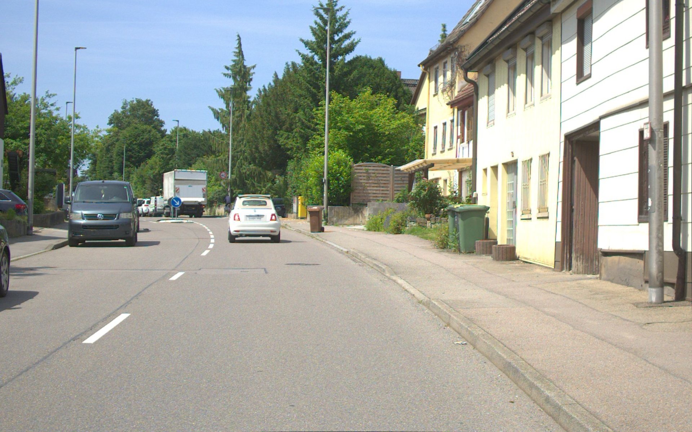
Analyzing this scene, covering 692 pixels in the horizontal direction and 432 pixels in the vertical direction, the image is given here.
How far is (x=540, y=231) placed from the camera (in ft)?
79.1

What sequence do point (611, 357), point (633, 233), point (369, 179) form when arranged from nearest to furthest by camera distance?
1. point (611, 357)
2. point (633, 233)
3. point (369, 179)

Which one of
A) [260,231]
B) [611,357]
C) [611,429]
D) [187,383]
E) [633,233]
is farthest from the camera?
[260,231]

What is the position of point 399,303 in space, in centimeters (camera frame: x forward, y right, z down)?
(1701, 78, 126)

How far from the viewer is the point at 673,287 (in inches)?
601

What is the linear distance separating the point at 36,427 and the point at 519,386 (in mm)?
3906

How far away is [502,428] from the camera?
8.07 meters

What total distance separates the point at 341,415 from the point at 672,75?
8.93m

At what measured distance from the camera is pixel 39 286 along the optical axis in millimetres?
19058

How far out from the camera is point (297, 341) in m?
12.6

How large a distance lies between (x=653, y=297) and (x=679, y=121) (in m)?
2.21

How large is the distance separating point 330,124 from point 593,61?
4307 cm

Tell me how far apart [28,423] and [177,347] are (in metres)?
3.93

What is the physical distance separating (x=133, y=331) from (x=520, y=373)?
4924 mm

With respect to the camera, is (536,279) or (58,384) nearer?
(58,384)

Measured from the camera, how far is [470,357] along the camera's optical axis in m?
11.5

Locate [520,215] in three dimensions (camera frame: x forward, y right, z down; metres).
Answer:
(26.95, 3.87, 0.09)

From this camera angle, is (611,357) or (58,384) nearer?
(58,384)

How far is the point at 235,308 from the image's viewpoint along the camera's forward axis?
15996 millimetres

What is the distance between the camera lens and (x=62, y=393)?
935 centimetres

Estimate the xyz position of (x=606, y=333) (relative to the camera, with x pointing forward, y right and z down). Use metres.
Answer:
(12.19, 2.59, 1.19)

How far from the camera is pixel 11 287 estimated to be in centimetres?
1702
